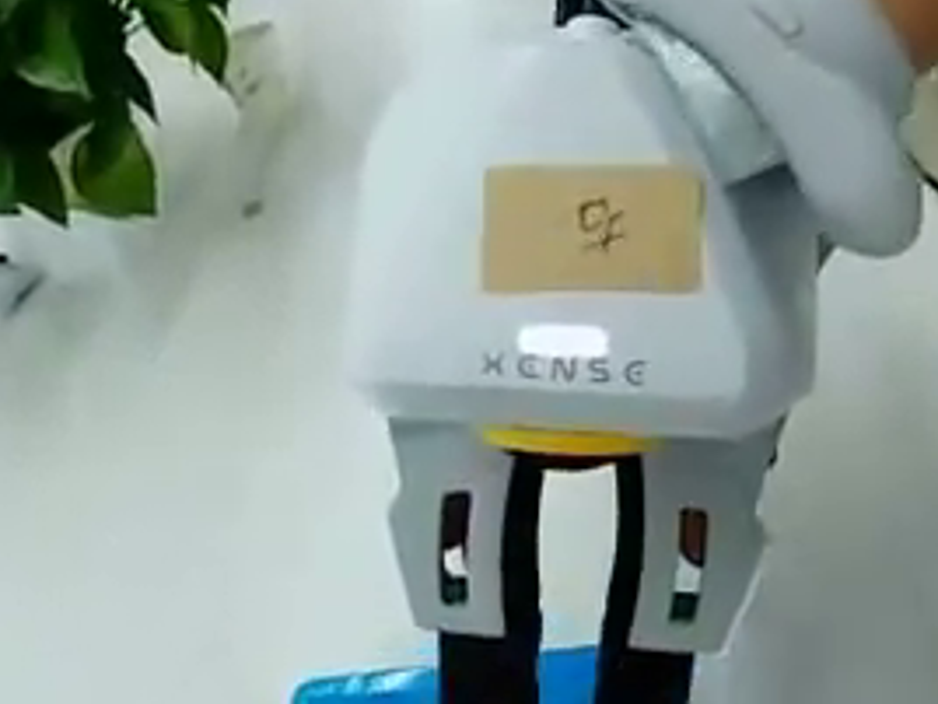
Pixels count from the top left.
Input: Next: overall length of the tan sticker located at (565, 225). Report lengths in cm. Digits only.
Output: 2.5
